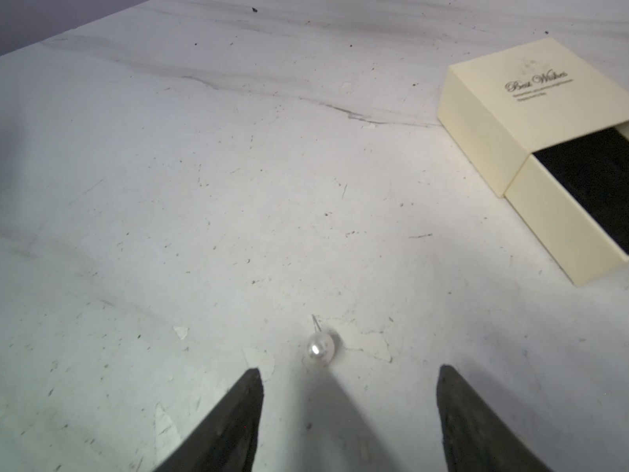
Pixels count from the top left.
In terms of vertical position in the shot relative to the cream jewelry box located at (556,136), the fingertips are further down.
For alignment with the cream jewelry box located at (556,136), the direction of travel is right.
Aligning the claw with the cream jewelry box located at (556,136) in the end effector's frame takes 108 millimetres to the right and 68 millimetres up.
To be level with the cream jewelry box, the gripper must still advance 83 millimetres.
